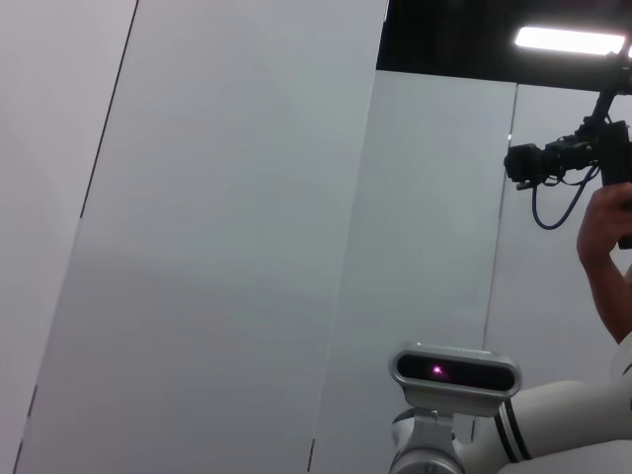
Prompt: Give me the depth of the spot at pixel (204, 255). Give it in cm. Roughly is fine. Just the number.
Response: 90

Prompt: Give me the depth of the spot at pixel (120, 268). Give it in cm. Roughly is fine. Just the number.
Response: 89

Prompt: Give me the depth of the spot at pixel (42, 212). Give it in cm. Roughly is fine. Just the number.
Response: 80

